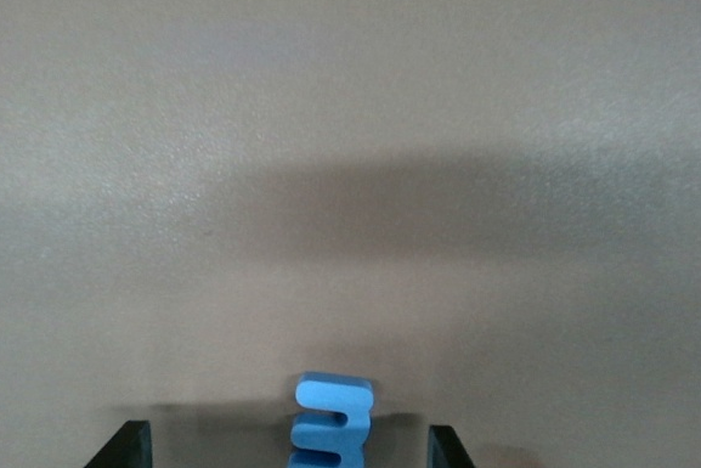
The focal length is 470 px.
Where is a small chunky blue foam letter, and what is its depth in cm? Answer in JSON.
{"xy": [328, 458], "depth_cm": 15.4}
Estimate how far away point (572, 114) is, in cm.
13.7
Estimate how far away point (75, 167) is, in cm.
14.3
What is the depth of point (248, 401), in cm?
15.4
